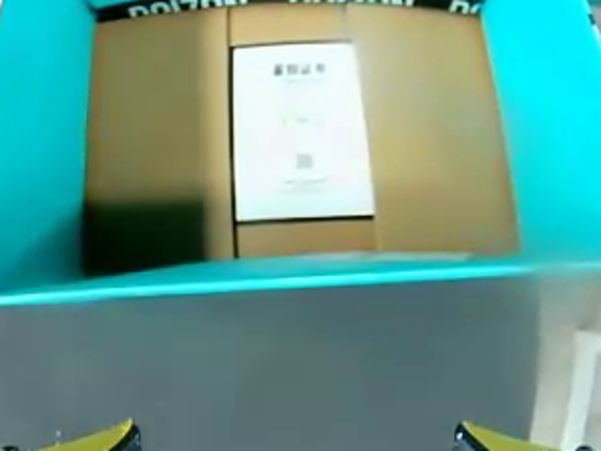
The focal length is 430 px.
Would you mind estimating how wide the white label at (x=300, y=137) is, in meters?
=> It's about 0.114 meters across.
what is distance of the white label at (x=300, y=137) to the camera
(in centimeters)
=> The depth is 34.5 centimeters.
